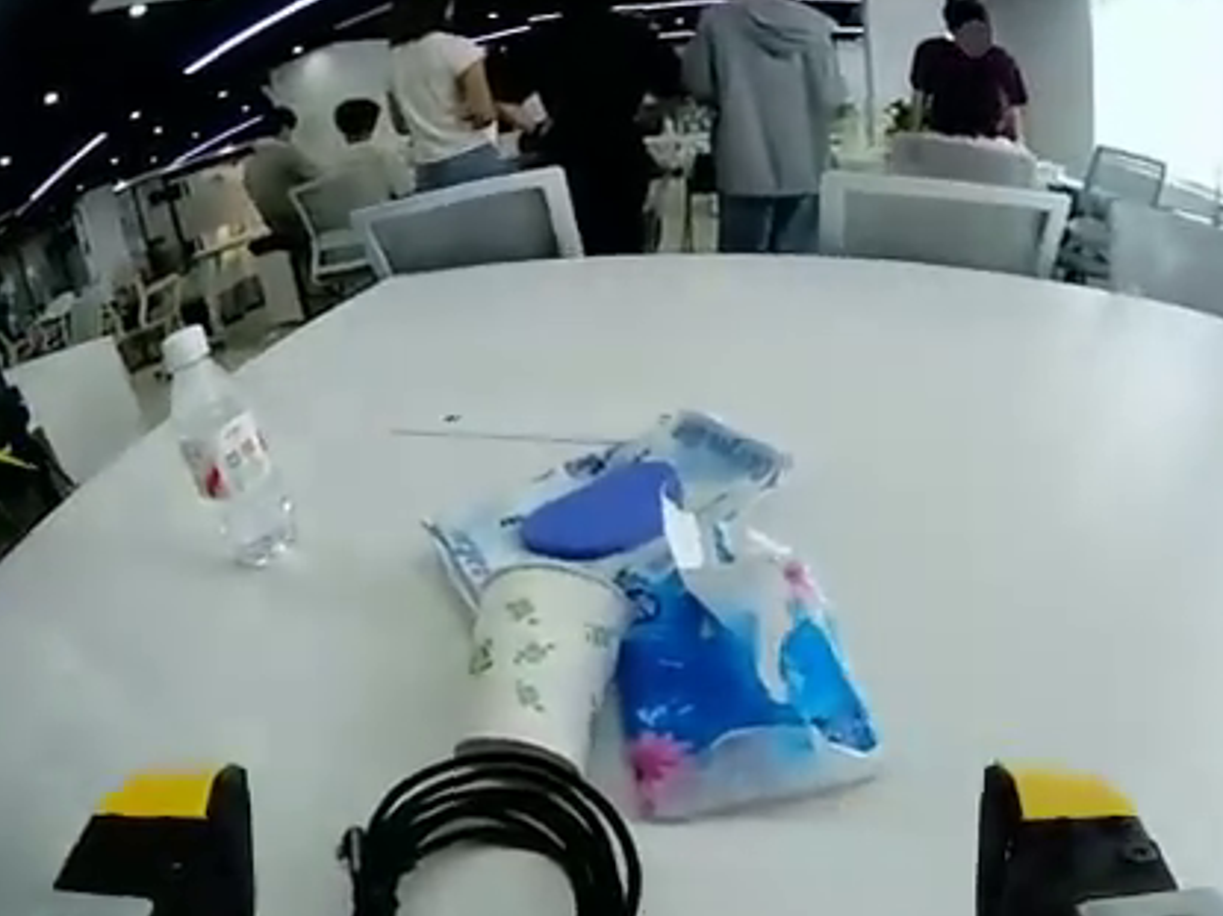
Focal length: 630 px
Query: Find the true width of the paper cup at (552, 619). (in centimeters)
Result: about 5.9 cm
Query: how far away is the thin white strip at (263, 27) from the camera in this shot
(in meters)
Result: about 3.524 m
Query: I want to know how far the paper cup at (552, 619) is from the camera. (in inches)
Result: about 10.1 in
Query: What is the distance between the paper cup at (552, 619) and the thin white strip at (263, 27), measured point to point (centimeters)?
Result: about 583.7 cm
